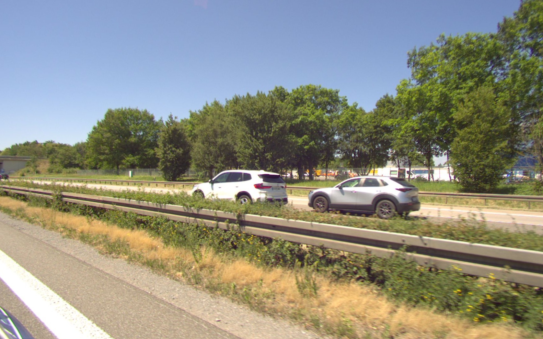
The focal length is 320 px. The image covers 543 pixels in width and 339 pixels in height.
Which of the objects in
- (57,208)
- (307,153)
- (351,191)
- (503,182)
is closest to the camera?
(351,191)

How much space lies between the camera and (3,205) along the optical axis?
13262 millimetres

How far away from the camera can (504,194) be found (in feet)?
30.3

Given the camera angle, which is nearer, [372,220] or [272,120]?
[372,220]

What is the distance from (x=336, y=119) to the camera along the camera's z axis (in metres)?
48.3

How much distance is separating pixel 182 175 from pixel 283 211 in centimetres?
3931

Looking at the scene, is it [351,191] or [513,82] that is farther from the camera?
[513,82]

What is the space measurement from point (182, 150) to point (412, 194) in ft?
124

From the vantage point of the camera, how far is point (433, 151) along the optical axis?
46146mm

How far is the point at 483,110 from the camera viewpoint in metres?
21.6

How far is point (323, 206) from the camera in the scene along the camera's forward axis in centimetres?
947

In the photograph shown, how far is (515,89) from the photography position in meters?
28.2

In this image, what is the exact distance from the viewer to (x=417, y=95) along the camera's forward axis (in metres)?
33.3

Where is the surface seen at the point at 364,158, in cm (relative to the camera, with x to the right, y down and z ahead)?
(1573, -175, 5481)

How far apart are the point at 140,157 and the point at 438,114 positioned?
6703 cm

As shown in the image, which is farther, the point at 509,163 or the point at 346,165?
the point at 346,165

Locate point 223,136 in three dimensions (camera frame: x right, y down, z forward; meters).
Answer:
(-5.99, -4.07, 40.37)

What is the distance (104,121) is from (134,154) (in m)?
9.99

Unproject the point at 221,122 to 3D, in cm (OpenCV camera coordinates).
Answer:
(-624, -564, 3994)

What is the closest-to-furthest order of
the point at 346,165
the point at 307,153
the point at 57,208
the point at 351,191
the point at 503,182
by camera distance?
the point at 351,191, the point at 57,208, the point at 503,182, the point at 307,153, the point at 346,165

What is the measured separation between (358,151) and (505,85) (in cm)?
2808

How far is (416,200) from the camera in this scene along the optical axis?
1059 cm

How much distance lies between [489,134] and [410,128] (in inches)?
484
